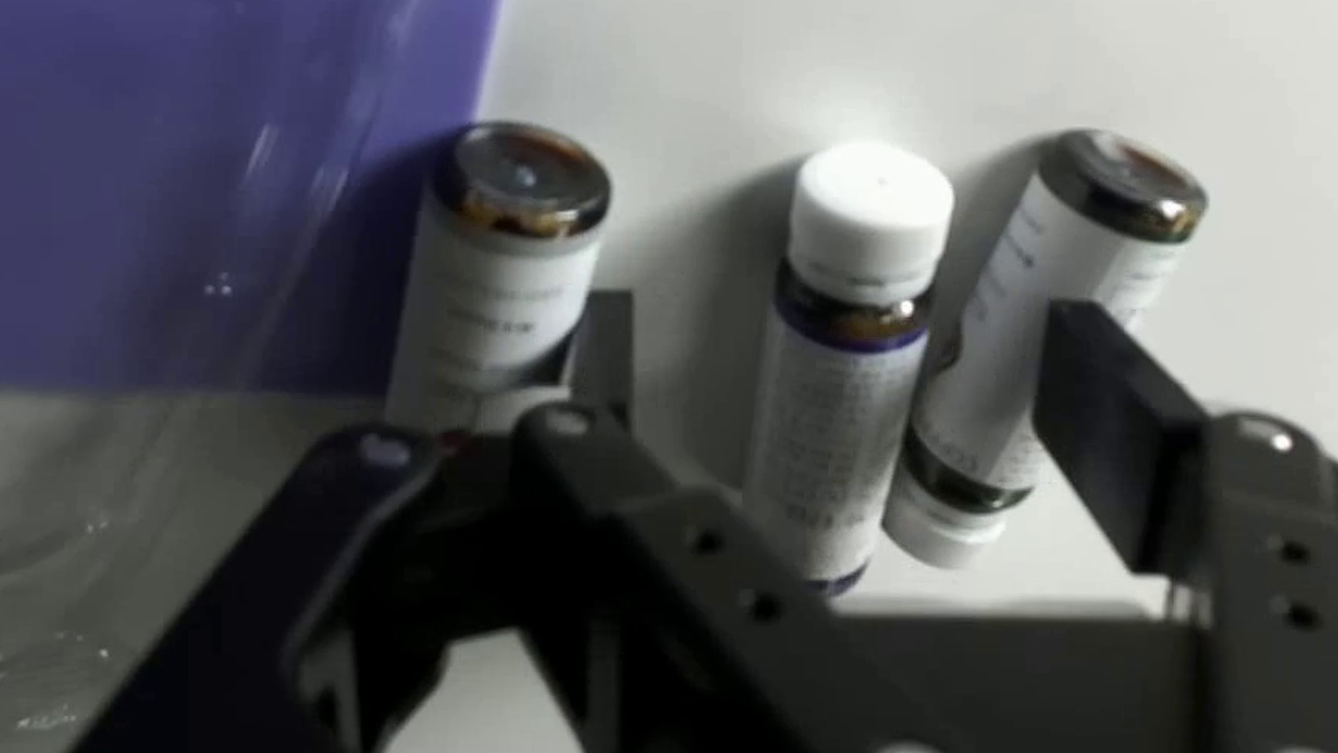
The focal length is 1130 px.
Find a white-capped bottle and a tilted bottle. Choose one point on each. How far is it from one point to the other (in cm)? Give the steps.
White-capped bottle: at (839, 422), depth ≈ 17.2 cm
Tilted bottle: at (990, 371), depth ≈ 18.4 cm
Difference in the image plane ≈ 2.7 cm
Depth difference = 18.4 − 17.2 = 1.2 cm
Straight-line distance = √(difference in the image plane² + depth difference²) = √(2.7² + 1.2²) = 3.0 cm
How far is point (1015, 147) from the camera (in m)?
0.18
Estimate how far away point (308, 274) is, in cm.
16.4
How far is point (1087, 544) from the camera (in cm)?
23.8
